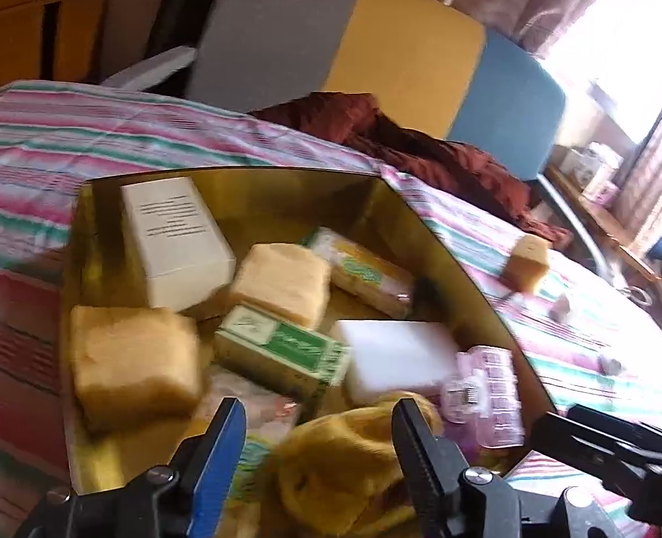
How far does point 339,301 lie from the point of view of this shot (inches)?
10.6 inches
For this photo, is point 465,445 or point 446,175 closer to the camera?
Point 465,445
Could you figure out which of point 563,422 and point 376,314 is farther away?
Point 376,314
